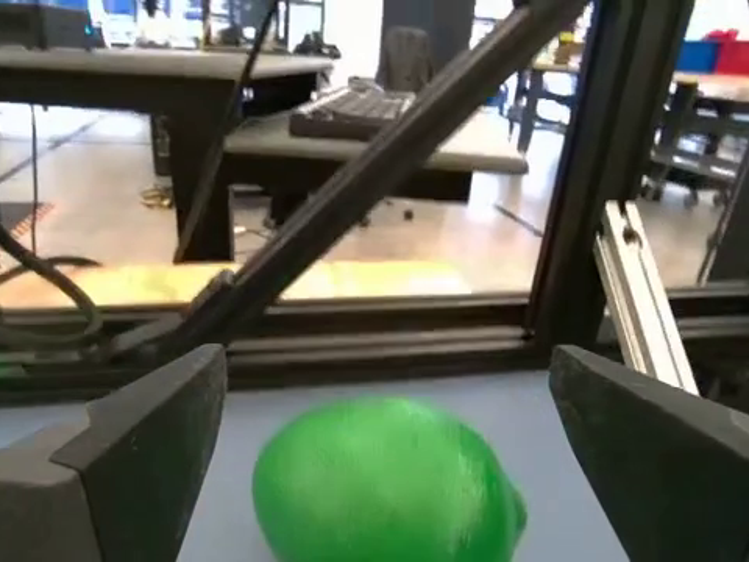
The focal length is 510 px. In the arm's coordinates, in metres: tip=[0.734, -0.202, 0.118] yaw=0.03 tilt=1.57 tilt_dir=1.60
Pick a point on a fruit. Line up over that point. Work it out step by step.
Fruit: pixel (390, 478)
Going straight down, the gripper lands at: (369, 551)
Error right in the image ≈ 0.006 m
Error up in the image ≈ 0.014 m
Image right, in the arm's axes = (cos(yaw), sin(yaw)) = (cos(0.03), sin(0.03)) = (1.000, 0.030)
Image up, in the arm's axes = (-sin(yaw), cos(yaw)) = (-0.030, 1.000)
Move = error right * image right + error up * image up = 0.006 * (1.000, 0.030) + 0.014 * (-0.030, 1.000) = (0.006, 0.014) m
Goal = tip + move = (0.734, -0.202) + (0.006, 0.014) = (0.740, -0.188) m
Distance to move = sqrt(0.006^2 + 0.014^2) = 0.015 m
Lined up before the move (within 0.02 m)? 0.015 < 0.02, so yes
